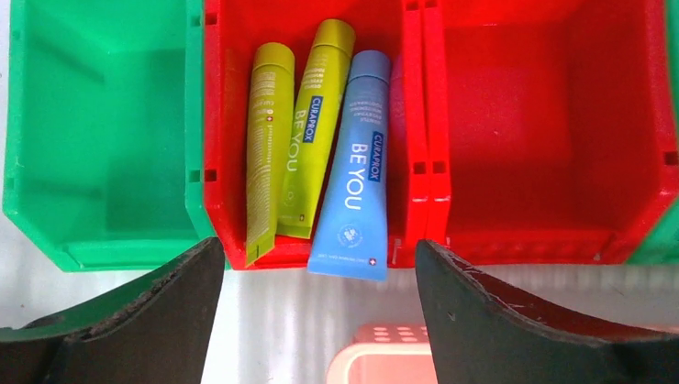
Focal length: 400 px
I want to know how far the spot at 650,41 is from the camera.
Approximately 209 mm
Depth to the spot at 445,118, please.
Approximately 209 mm
Estimate how far from the lens the spot at 228,69 is.
Approximately 231 mm
Which of the spot at 490,254 and the spot at 104,332 is at the front, depth-wise?
The spot at 104,332
Find the distance between the spot at 104,332 and the spot at 228,69.
Approximately 192 mm
From where this photo was taken, how far away is the spot at 607,317?
Approximately 268 mm
